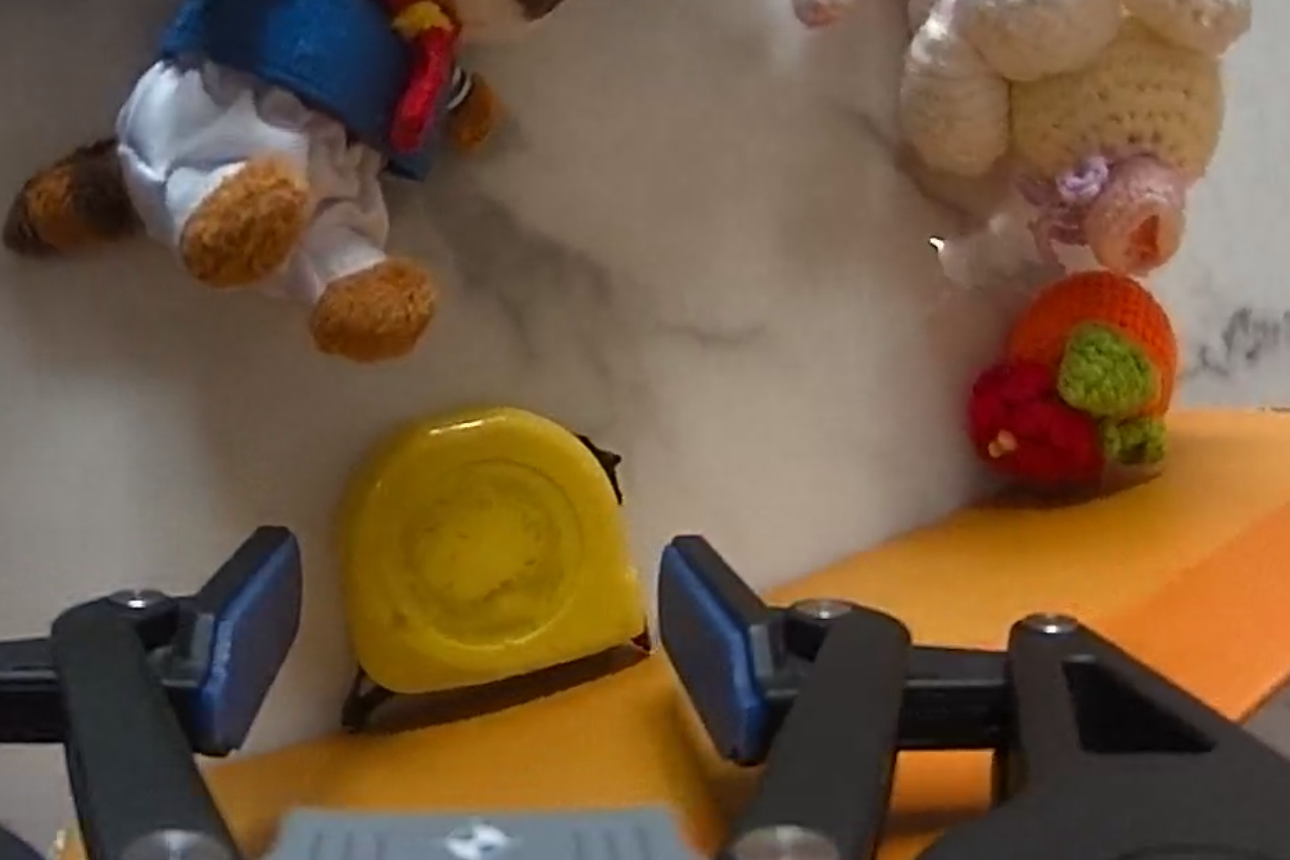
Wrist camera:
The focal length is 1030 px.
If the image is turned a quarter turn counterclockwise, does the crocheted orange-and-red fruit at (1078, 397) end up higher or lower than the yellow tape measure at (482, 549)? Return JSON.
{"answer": "higher"}

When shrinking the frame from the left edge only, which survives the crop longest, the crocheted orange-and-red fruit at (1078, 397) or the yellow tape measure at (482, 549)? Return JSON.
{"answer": "the crocheted orange-and-red fruit"}

